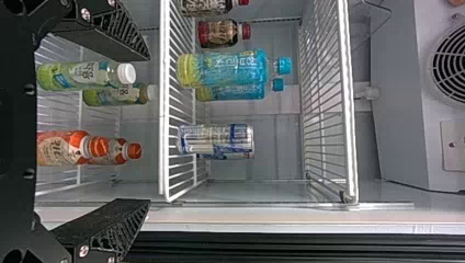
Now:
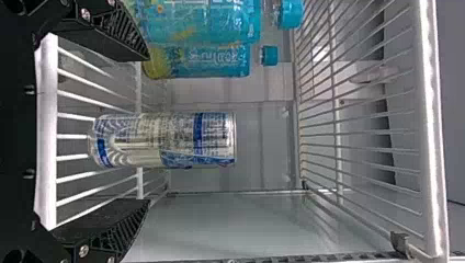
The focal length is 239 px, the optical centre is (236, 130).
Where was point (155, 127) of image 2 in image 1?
[210, 132]
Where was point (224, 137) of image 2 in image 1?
[246, 137]
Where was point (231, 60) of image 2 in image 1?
[252, 89]
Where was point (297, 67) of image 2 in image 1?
[302, 89]
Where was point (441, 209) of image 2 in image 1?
[353, 172]
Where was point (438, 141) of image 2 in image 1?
[352, 138]
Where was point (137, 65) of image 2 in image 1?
[193, 94]
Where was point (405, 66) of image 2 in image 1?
[383, 87]
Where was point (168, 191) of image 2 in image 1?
[208, 177]
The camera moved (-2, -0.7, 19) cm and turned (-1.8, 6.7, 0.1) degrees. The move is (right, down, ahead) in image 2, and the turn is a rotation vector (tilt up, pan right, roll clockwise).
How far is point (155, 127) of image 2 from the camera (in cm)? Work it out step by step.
In image 1: (210, 132)
Lens distortion: small
With the camera's turn undone = (210, 132) rotated by (1.8, -6.7, -0.1) degrees = (181, 125)
Disparity in x = 181 - 155 = 26 px
Pixels from centre = 181 - 236 = -55 px
Depth = (focal length * move right - pixels from centre * move ahead) / disparity = (239 * (-2) - (-55) * 19) / 26 = (-478 - (-1045)) / 26 = 567 / 26 = 21.8 cm
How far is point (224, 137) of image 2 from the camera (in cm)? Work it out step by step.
In image 1: (246, 137)
Lens distortion: small
With the camera's turn undone = (246, 137) rotated by (1.8, -6.7, -0.1) degrees = (218, 129)
Disparity in y = 129 - 137 = -8 px, too small to triangulate
Estimated depth: about 22.5 cm
